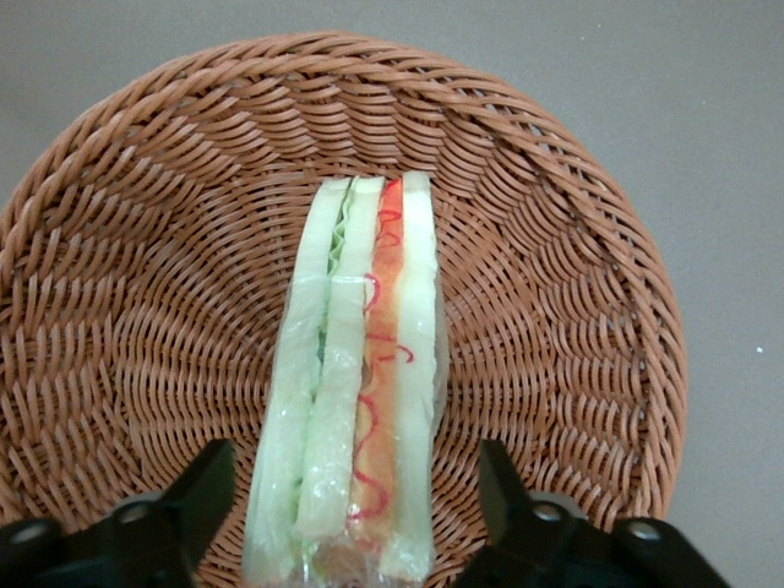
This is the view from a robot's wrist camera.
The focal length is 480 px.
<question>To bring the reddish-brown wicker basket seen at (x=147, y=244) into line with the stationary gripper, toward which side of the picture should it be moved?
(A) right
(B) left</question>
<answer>(A)</answer>
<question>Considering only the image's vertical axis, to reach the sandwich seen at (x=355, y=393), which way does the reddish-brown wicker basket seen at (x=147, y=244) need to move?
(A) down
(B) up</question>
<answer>(A)</answer>
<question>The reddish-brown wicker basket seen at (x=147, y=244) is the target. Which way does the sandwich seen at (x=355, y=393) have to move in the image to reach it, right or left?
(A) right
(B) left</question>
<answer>(B)</answer>
